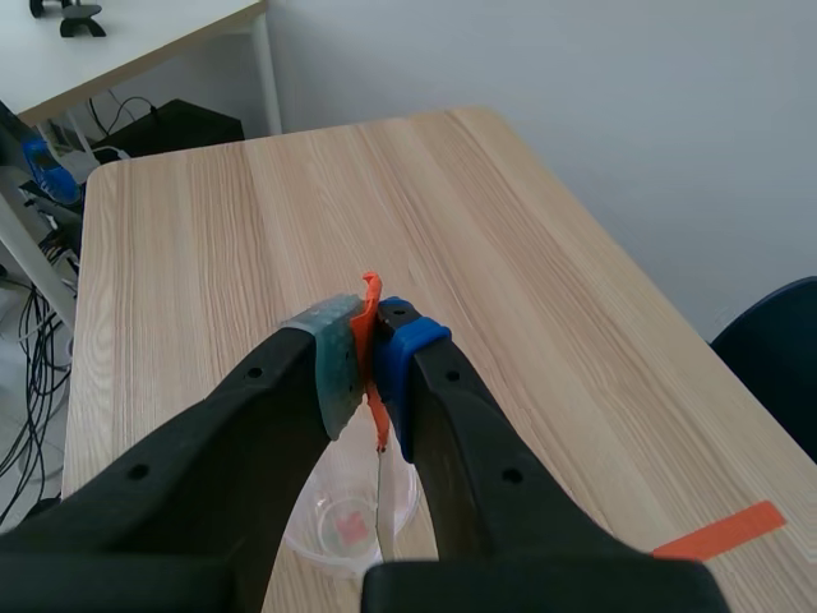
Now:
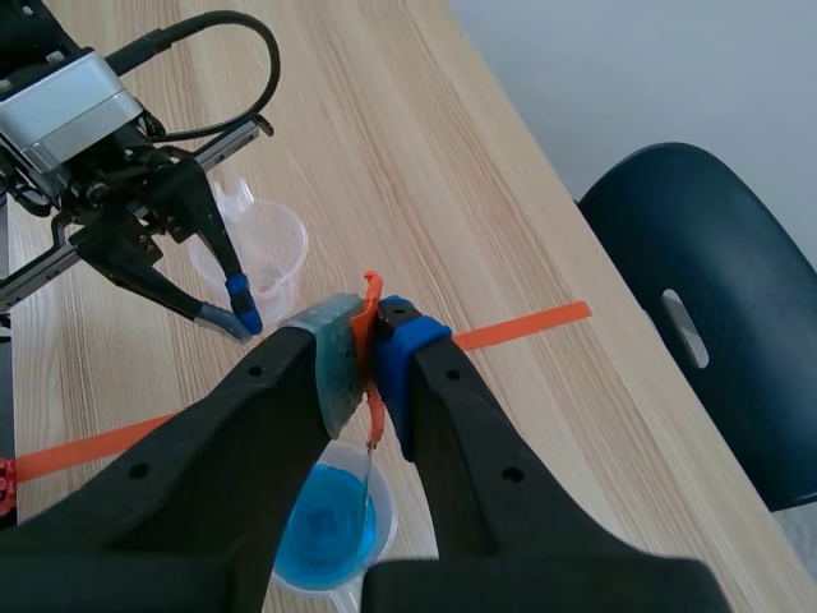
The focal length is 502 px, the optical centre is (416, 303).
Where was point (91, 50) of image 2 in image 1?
moved
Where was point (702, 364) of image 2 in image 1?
out of view
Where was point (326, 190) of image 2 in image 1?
hidden
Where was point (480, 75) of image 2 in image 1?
[575, 215]
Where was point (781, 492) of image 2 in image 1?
out of view
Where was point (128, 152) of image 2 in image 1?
hidden
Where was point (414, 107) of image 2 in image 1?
[507, 260]
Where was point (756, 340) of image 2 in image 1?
out of view
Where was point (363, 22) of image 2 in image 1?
[439, 171]
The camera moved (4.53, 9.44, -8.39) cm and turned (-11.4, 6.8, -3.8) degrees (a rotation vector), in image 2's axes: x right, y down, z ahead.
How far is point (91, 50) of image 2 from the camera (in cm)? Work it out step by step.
Match in image 1: it moved, so can't triangulate
Depth by eye ≈ 17.4 cm
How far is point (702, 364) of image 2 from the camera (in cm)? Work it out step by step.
Match in image 1: out of view, so can't triangulate
Depth by eye ≈ 60.8 cm
